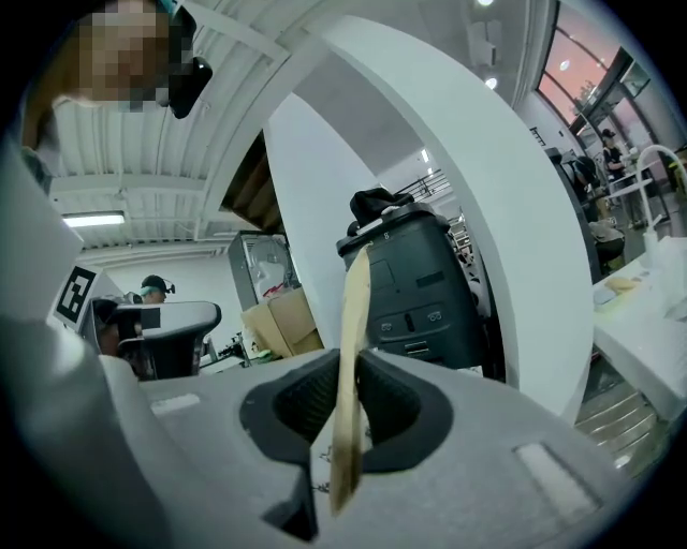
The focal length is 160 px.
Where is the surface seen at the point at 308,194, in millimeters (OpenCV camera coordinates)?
(-298, -568, 1120)

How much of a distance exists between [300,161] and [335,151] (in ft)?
3.455

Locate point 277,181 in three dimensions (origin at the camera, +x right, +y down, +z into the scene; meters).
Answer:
(-0.488, -0.611, 0.975)

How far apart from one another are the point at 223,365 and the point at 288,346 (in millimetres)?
752

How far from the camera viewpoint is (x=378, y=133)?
159.92 inches

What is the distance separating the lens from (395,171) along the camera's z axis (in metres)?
5.467

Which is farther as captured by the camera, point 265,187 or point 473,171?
point 265,187

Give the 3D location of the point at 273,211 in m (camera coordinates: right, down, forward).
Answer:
(-1.112, -0.871, 2.178)

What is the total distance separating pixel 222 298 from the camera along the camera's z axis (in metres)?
2.663

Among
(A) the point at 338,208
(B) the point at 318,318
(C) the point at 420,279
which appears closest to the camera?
(C) the point at 420,279

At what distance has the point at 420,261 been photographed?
647mm

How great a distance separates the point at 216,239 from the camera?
7.577 ft

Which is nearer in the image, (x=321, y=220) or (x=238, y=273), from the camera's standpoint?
(x=321, y=220)

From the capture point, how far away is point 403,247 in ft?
2.224

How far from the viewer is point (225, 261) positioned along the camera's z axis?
114.89 inches

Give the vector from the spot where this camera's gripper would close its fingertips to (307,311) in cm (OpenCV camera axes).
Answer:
(-23.4, 18.7, 81.0)

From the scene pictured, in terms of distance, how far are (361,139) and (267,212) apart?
409.0cm

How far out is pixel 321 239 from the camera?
1.066 m

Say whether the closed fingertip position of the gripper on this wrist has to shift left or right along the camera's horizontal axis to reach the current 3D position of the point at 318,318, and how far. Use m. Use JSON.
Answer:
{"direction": "left", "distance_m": 0.166}

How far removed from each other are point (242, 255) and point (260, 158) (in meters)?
1.106

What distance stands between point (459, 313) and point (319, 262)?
0.788 m

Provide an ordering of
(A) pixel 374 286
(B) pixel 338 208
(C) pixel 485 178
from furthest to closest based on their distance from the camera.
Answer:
1. (B) pixel 338 208
2. (A) pixel 374 286
3. (C) pixel 485 178

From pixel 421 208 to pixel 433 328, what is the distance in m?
0.515

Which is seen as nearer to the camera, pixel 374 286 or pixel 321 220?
pixel 374 286

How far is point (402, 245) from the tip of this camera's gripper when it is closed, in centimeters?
64.2

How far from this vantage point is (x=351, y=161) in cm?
231.0

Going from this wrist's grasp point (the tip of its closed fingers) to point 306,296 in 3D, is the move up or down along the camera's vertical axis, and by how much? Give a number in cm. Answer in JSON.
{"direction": "down", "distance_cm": 9.8}
